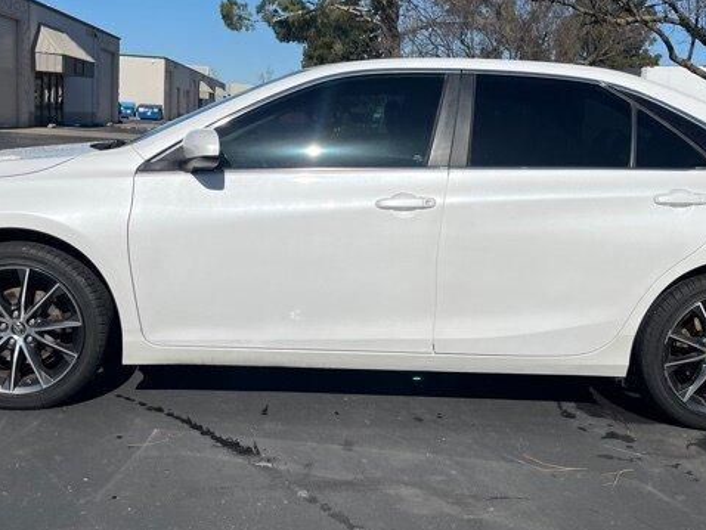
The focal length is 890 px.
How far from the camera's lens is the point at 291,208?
3948mm

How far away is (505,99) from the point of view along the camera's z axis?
13.8 ft

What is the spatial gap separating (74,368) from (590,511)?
2.35 metres

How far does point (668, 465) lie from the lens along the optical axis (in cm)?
386

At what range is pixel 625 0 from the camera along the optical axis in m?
9.73

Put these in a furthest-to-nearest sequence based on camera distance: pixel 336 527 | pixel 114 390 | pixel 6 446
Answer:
pixel 114 390 > pixel 6 446 > pixel 336 527

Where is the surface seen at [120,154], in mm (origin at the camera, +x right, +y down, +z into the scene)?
(-1078, -515, 4121)

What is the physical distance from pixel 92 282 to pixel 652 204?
2575 millimetres

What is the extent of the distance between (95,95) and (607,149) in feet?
174

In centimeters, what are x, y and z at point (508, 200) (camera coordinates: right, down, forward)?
(70, -29, 398)

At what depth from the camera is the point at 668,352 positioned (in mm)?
4198

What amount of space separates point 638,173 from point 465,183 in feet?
2.71

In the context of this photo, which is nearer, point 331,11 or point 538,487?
point 538,487

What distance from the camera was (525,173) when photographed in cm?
405

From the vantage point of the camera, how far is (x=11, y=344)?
411 cm

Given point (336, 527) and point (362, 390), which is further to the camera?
point (362, 390)

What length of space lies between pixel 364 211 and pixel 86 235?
124 centimetres

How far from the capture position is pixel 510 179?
4020 mm

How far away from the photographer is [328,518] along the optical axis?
10.7 feet

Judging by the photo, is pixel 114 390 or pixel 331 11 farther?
pixel 331 11

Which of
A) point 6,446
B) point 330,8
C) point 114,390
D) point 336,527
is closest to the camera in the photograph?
point 336,527

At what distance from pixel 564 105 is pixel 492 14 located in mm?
16090

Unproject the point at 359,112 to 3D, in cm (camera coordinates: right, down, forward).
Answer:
(3, -71, 414)
